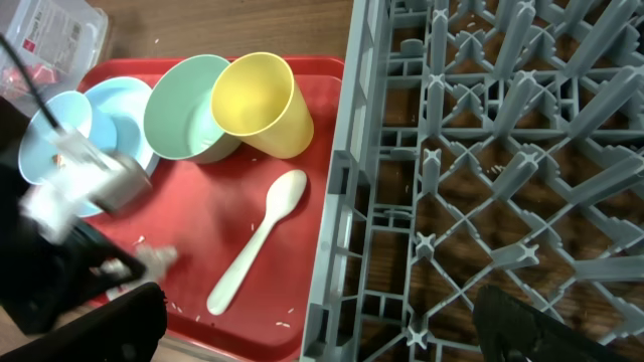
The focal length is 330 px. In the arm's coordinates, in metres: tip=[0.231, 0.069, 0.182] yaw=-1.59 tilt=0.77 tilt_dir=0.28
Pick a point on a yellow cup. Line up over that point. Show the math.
Yellow cup: pixel (258, 106)
Going straight down, the gripper lands at: (384, 288)
Gap right in the image ≈ -0.105 m
Gap up in the image ≈ 0.164 m
Image right, in the arm's axes = (cos(yaw), sin(yaw)) = (cos(-1.59), sin(-1.59)) = (-0.019, -1.000)
Image up, in the arm's axes = (-sin(yaw), cos(yaw)) = (1.000, -0.019)
Move = gap right × image right + gap up × image up = -0.105 × (-0.019, -1.000) + 0.164 × (1.000, -0.019) = (0.166, 0.102) m
New position = tip + move = (0.231, 0.069) + (0.166, 0.102) = (0.397, 0.171) m
Length of the move = √(0.166² + 0.102²) = 0.195 m
Lined up before moving (within 0.02 m)? 0.195 ≥ 0.02, so no
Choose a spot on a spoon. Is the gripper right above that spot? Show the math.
Spoon: pixel (287, 187)
Going straight down, the gripper lands at: (384, 288)
Gap right in the image ≈ -0.086 m
Gap up in the image ≈ 0.091 m
Image right, in the arm's axes = (cos(yaw), sin(yaw)) = (cos(-1.59), sin(-1.59)) = (-0.019, -1.000)
Image up, in the arm's axes = (-sin(yaw), cos(yaw)) = (1.000, -0.019)
Move = gap right × image right + gap up × image up = -0.086 × (-0.019, -1.000) + 0.091 × (1.000, -0.019) = (0.093, 0.084) m
New position = tip + move = (0.231, 0.069) + (0.093, 0.084) = (0.324, 0.153) m
Length of the move = √(0.093² + 0.084²) = 0.125 m
Lined up (within 0.02 m)? 0.125 ≥ 0.02, so no
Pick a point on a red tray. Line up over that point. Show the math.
Red tray: pixel (202, 209)
Going straight down, the gripper lands at: (384, 288)
Gap right in the image ≈ -0.188 m
Gap up in the image ≈ 0.077 m
Image right, in the arm's axes = (cos(yaw), sin(yaw)) = (cos(-1.59), sin(-1.59)) = (-0.019, -1.000)
Image up, in the arm's axes = (-sin(yaw), cos(yaw)) = (1.000, -0.019)
Move = gap right × image right + gap up × image up = -0.188 × (-0.019, -1.000) + 0.077 × (1.000, -0.019) = (0.081, 0.187) m
New position = tip + move = (0.231, 0.069) + (0.081, 0.187) = (0.312, 0.256) m
Length of the move = √(0.081² + 0.187²) = 0.204 m
Lined up before moving (within 0.02 m)? 0.204 ≥ 0.02, so no
